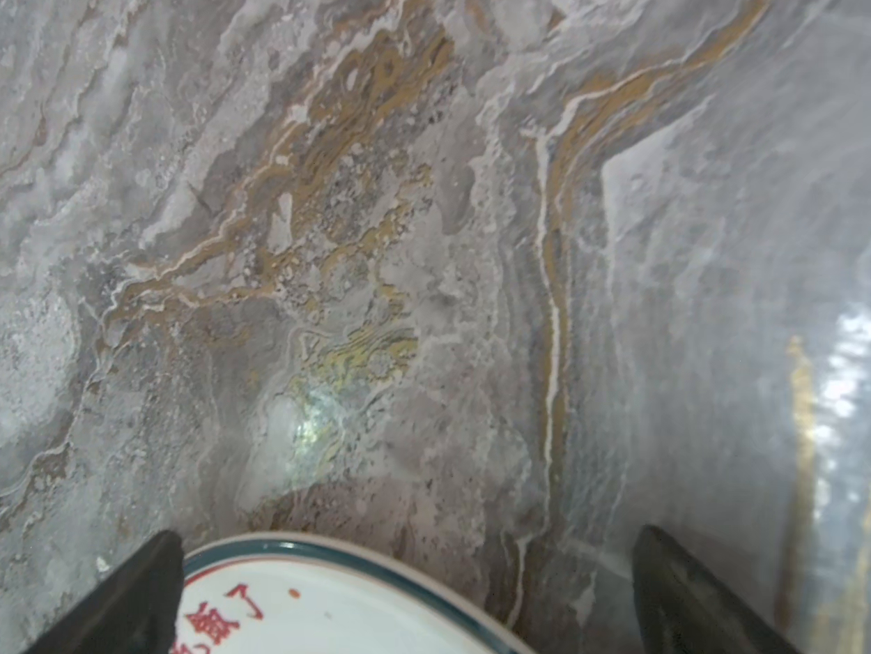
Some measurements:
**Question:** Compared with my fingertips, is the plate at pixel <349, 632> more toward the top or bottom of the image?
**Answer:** bottom

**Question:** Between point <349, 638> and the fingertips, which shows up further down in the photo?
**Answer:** point <349, 638>

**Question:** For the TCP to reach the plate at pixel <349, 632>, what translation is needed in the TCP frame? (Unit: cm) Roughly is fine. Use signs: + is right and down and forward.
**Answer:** [-1, 3, 0]

